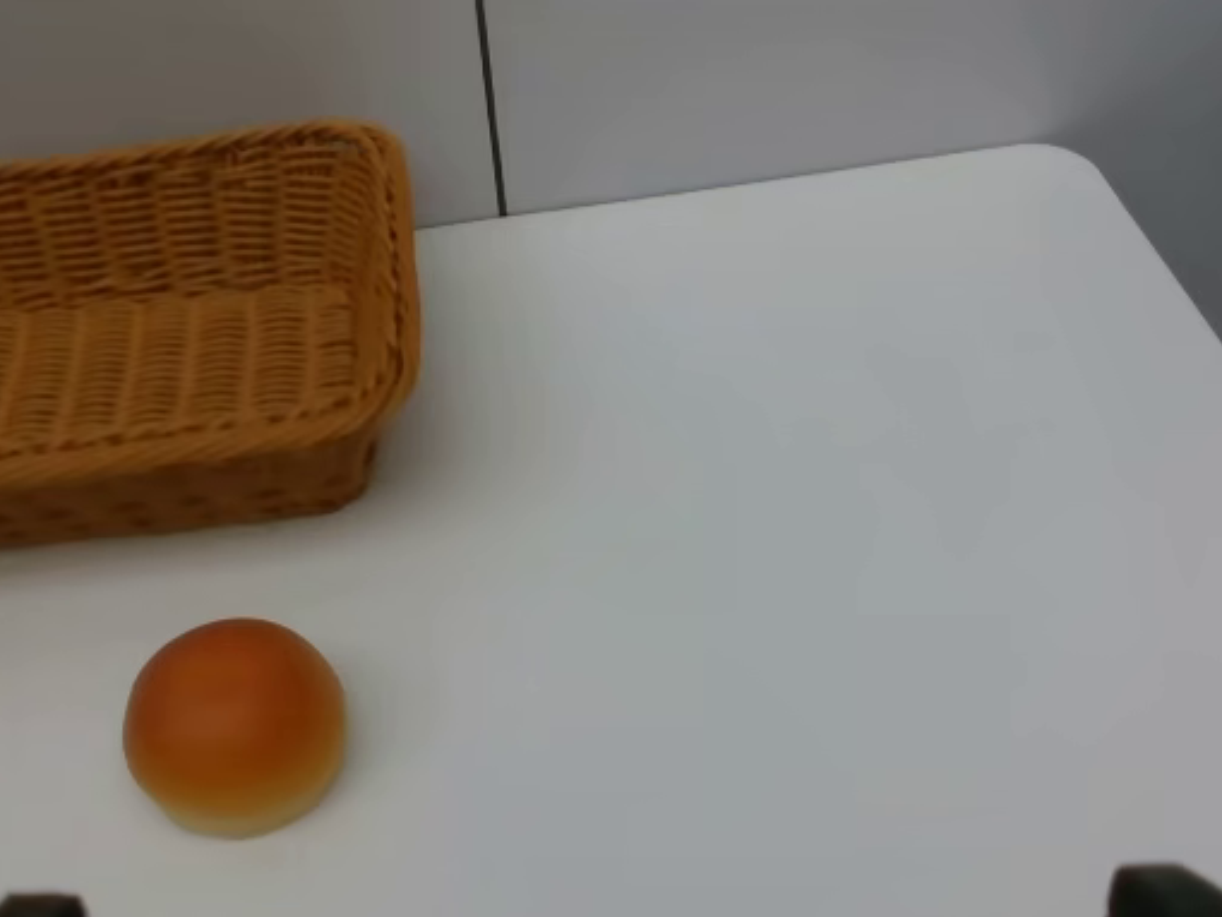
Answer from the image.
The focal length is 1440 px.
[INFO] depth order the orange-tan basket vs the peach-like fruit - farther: The orange-tan basket
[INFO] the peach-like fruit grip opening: 6.6 centimetres
